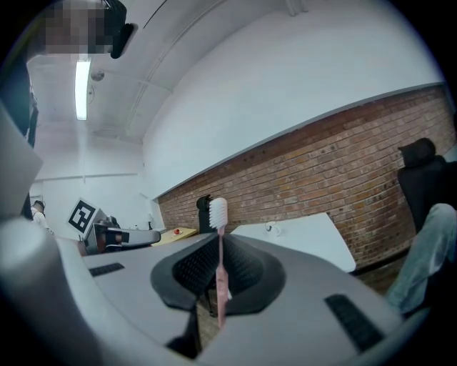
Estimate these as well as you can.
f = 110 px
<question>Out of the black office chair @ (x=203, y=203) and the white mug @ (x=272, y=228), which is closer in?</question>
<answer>the white mug</answer>
